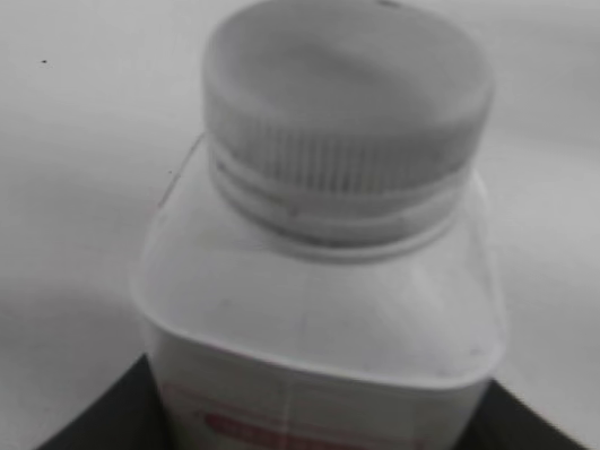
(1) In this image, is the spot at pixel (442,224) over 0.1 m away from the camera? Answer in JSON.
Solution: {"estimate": true}
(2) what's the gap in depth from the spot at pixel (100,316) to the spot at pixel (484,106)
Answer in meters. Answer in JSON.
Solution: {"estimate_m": 0.087}
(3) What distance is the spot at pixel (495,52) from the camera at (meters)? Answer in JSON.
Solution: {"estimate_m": 0.313}
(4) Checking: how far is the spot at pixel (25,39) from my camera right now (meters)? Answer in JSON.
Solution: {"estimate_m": 0.268}
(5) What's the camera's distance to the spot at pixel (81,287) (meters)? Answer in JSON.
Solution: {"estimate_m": 0.179}
